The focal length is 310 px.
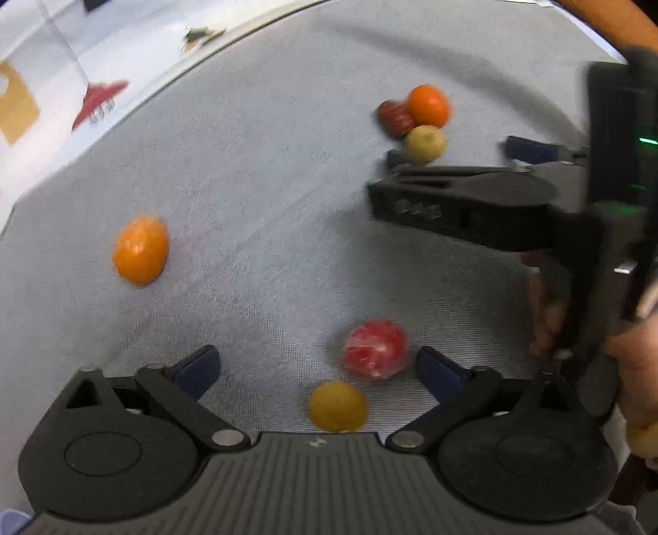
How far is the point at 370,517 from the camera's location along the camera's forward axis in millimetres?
39

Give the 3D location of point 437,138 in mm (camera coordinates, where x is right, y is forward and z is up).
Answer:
(78, 179, 91)

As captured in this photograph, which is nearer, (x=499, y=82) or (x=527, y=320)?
(x=527, y=320)

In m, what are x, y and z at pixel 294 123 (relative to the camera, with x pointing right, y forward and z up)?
(-0.019, 0.200, 0.108)

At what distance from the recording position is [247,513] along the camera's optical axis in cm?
3.9

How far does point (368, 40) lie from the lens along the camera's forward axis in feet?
0.772

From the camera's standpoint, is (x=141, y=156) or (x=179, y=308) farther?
(x=141, y=156)

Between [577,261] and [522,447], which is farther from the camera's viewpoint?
[577,261]

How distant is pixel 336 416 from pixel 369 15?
376 millimetres

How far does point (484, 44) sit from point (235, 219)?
33.9cm

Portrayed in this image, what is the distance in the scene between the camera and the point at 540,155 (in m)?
0.161

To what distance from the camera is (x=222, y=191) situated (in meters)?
0.183

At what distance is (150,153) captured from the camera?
0.199m

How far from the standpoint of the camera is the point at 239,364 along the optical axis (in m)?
0.149

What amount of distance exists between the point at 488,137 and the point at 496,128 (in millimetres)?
17

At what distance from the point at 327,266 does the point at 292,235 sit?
2.7 cm

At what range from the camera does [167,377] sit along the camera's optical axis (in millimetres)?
89

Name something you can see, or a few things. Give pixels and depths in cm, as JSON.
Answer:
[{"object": "red fruit", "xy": [376, 349], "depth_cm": 12.7}, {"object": "small yellow fruit", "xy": [338, 406], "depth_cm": 12.6}]
